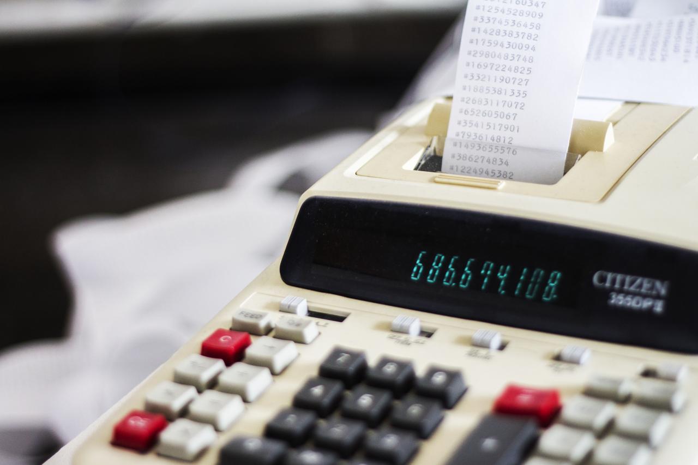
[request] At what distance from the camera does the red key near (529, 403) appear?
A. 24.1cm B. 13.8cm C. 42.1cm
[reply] C
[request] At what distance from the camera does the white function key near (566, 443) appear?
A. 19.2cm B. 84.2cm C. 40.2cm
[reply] C
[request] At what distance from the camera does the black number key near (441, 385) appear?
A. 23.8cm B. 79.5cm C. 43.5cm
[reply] C
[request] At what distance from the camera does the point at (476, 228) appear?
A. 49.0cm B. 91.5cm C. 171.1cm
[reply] A
